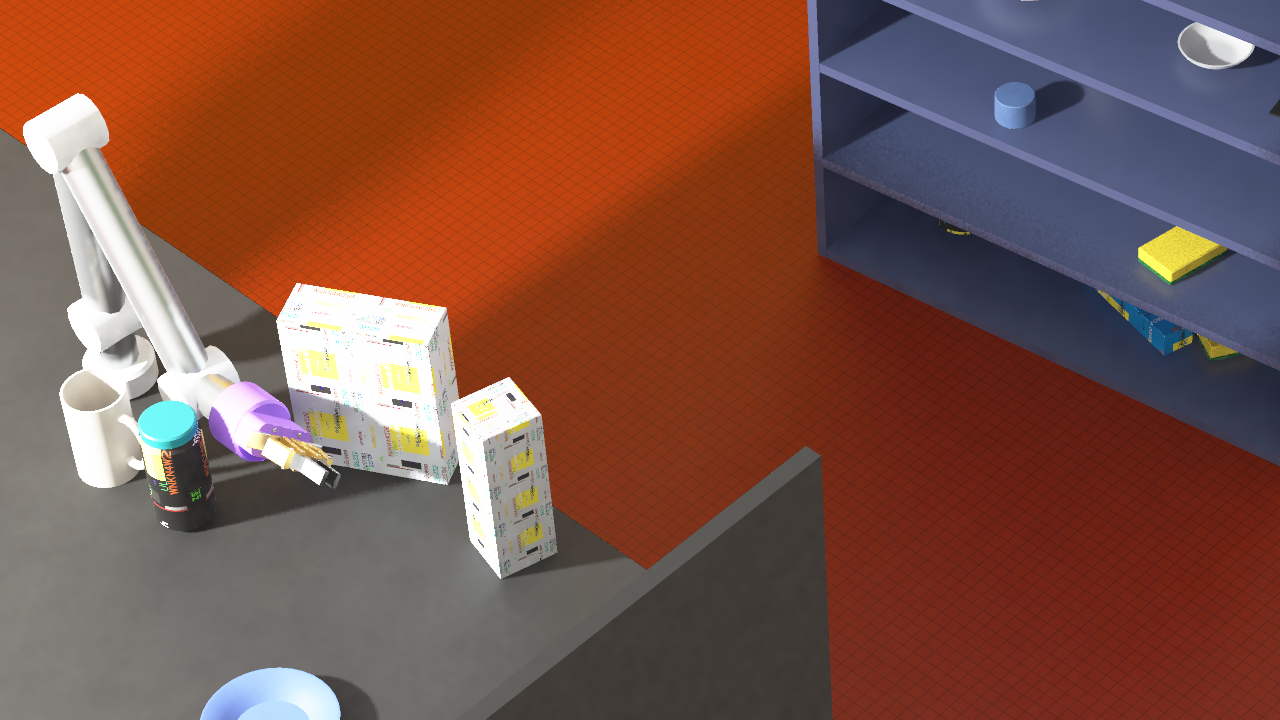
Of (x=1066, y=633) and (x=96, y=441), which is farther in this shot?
(x=1066, y=633)

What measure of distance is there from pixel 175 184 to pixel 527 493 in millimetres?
2017

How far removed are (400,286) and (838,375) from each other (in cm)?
68.0

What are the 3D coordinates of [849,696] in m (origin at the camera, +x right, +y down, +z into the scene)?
(0.274, 0.440, 4.840)

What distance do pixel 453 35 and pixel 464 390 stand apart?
81.7 centimetres

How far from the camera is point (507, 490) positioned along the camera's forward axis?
3773 mm

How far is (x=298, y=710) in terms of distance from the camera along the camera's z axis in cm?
373.2

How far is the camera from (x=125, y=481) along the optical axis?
3988mm

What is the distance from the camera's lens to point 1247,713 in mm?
4775

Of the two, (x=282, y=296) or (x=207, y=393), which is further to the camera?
(x=282, y=296)

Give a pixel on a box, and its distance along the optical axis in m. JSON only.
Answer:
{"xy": [372, 380], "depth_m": 3.876}

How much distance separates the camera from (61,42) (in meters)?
5.949

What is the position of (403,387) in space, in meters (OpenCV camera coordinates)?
(-0.247, 0.029, 3.869)

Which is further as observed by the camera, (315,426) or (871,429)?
(871,429)

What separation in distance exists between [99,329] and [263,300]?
1.469 m

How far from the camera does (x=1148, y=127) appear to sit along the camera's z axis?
5060 mm

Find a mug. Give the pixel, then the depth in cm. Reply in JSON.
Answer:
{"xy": [101, 427], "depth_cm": 392.5}

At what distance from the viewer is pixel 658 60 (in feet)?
19.088

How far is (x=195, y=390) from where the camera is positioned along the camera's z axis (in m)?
3.927
